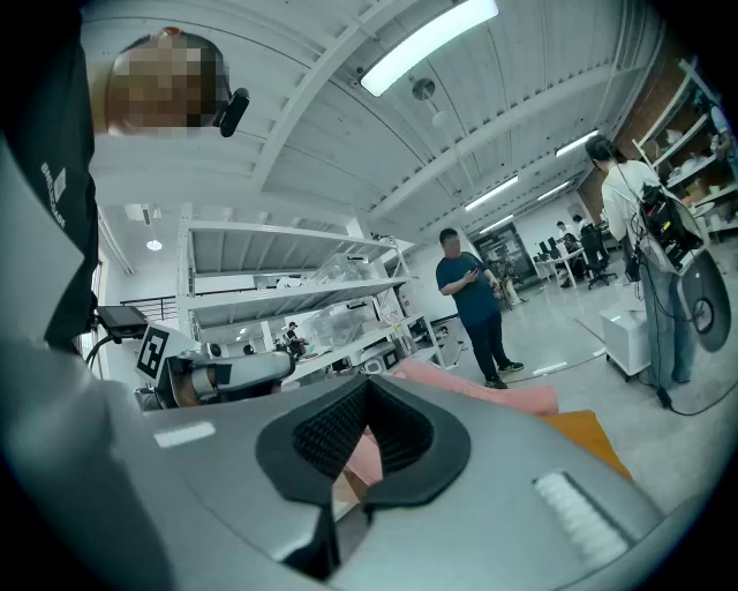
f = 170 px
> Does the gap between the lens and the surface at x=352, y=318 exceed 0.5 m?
Yep
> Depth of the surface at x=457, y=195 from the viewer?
3.24 m
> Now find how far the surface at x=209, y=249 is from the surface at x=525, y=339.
3.72 m
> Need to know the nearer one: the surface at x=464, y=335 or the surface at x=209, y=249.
The surface at x=209, y=249
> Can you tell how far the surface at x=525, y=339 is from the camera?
2.02 m
